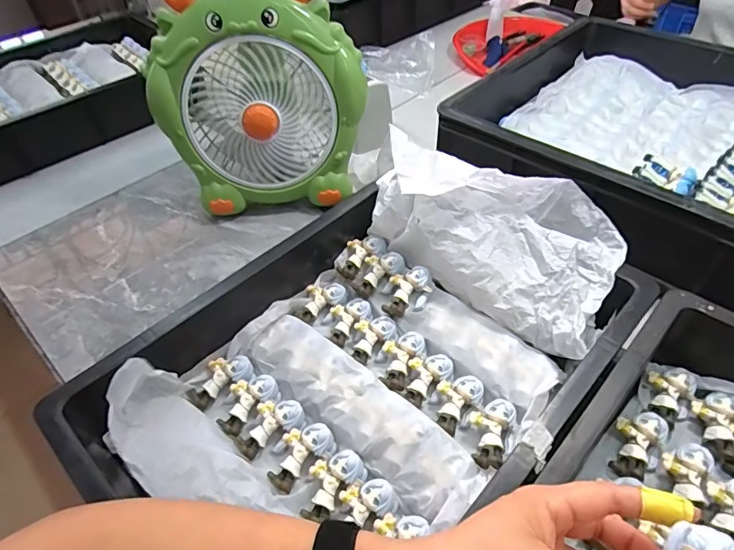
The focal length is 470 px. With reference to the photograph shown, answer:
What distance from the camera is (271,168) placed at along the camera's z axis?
661mm

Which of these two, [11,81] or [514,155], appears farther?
[11,81]

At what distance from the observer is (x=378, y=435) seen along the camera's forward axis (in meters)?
0.393

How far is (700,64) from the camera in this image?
70.0 centimetres

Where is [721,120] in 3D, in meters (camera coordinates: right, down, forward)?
(0.496, -0.216, 0.669)

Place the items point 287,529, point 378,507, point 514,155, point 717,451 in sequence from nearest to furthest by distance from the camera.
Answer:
point 287,529 < point 378,507 < point 717,451 < point 514,155

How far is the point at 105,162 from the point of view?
94.1 cm

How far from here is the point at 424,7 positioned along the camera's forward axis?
1077mm

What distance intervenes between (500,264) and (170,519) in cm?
35.0

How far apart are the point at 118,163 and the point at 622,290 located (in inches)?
36.00

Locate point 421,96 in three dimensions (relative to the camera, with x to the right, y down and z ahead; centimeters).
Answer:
(10.5, -34.4, 92.2)

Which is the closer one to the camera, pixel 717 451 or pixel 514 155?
pixel 717 451

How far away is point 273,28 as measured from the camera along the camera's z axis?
518 millimetres

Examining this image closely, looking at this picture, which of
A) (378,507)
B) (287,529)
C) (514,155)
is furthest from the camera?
(514,155)

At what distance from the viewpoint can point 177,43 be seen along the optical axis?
0.539m

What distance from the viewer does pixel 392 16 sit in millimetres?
1028

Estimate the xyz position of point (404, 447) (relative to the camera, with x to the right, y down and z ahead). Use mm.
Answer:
(32, 145, 387)

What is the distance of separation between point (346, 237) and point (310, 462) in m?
0.265

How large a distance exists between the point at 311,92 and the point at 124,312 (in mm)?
404

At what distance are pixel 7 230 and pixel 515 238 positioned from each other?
34.02 inches

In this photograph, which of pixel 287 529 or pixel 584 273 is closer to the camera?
pixel 287 529

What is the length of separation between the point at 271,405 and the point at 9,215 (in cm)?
72.9

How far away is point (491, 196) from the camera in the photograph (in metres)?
0.497
